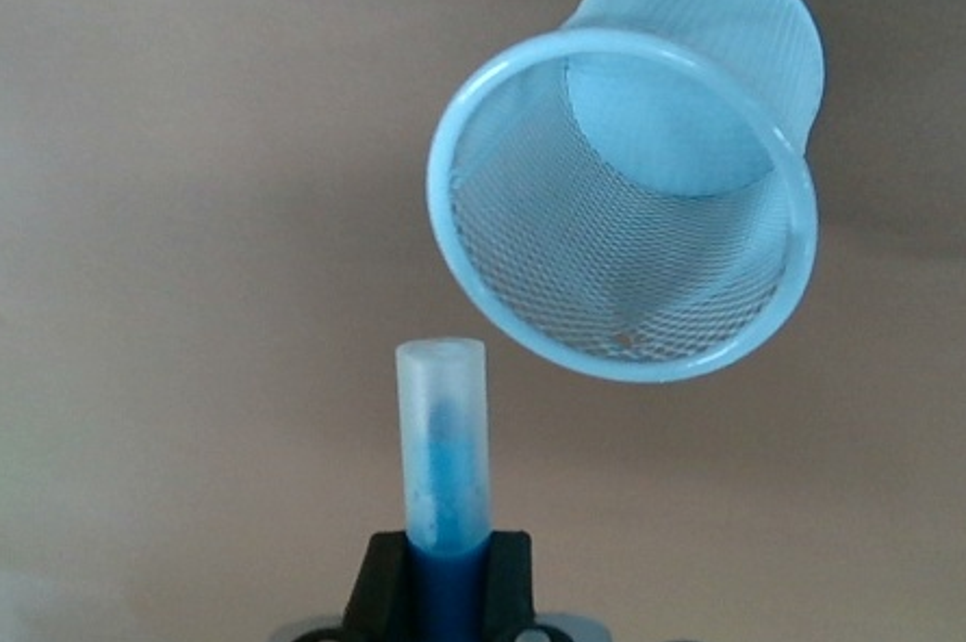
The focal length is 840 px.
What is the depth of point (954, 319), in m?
0.273
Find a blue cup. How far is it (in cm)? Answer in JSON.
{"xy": [621, 204], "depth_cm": 27.7}
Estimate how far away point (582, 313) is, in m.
0.228
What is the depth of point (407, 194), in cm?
33.1
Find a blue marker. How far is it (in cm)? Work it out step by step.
Position in the image: (443, 415)
Edges: (414, 565), (483, 561)
Span in the image = sqrt((483 - 414)**2 + (565 - 561)**2) = 69 px
Actual span ~ 1.2 cm
Depth = focal length * actual span / span in the image = 840 * 1.2 / 69 = 14.6 cm
